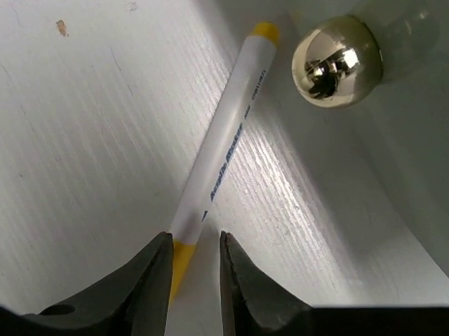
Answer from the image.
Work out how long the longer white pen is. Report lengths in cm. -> 10.0 centimetres
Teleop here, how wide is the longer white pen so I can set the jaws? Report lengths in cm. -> 1.3 centimetres
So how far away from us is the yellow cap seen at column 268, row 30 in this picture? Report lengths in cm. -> 14.5 centimetres
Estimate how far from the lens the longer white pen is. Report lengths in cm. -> 14.8 centimetres
